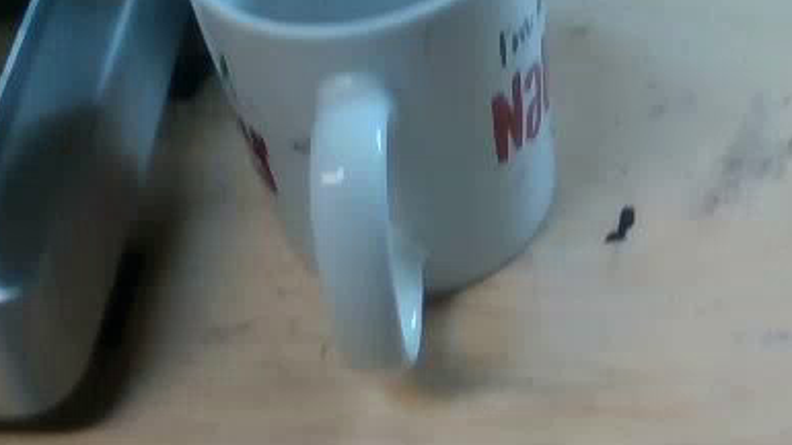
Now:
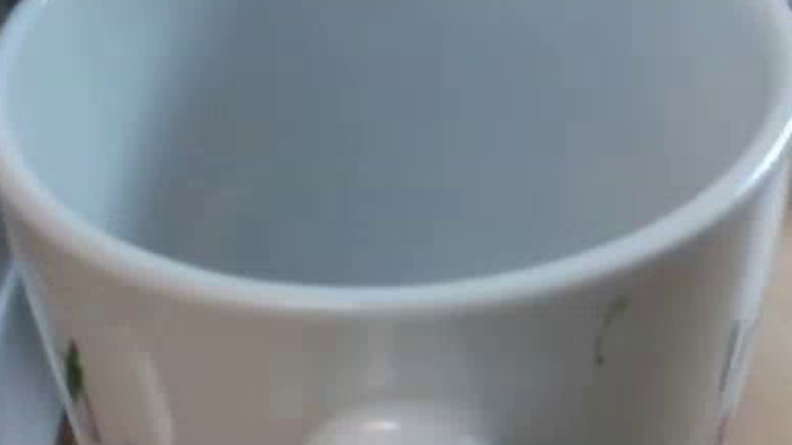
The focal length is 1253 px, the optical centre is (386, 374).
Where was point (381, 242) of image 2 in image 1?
out of view
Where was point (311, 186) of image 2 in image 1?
out of view
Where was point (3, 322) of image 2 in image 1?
[129, 15]
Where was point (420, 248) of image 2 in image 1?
out of view
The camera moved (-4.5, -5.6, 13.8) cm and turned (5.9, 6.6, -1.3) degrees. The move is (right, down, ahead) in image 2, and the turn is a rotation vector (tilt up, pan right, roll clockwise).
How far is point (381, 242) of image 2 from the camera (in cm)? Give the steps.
Match in image 1: out of view, so can't triangulate
Estimated depth ≈ 19.2 cm
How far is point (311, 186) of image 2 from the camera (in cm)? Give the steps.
Match in image 1: out of view, so can't triangulate
Estimated depth ≈ 18.5 cm
